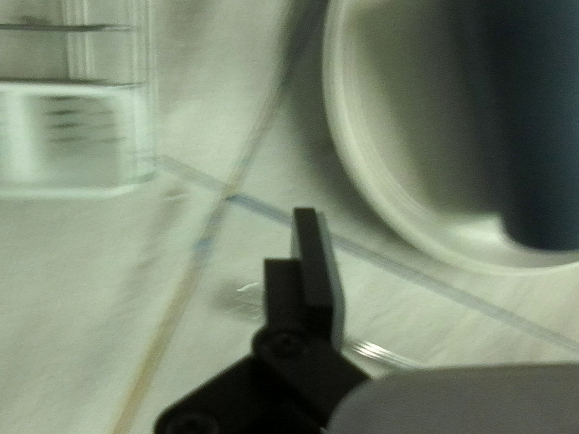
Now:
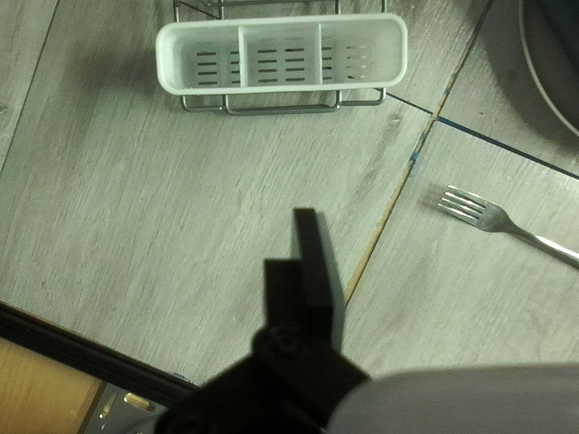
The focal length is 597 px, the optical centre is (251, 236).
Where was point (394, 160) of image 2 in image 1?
[176, 248]
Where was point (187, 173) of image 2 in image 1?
out of view
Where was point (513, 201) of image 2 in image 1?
hidden
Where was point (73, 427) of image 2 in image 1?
out of view
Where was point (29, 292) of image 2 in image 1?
out of view
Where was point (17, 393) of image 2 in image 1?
out of view
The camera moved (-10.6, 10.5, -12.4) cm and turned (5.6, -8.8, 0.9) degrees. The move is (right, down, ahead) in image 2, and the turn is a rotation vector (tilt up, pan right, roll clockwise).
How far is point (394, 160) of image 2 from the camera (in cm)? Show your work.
In image 1: (176, 248)
Lens distortion: small
Without the rotation = (176, 248) rotated by (-5.6, 8.8, -0.9) degrees = (269, 307)
Parallax in y = 307 - 160 = 147 px
Pixels from centre = 307 - 236 = 71 px
Depth = (focal length * move down - pixels from centre * move ahead) / parallax = (597 * 10.5 - 71 * (-12.4)) / 147 = (6268.5 - (-880.4)) / 147 = 7148.9 / 147 = 48.6 cm
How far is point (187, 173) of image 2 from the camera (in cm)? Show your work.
In image 1: out of view, so can't triangulate
Depth: about 49.9 cm
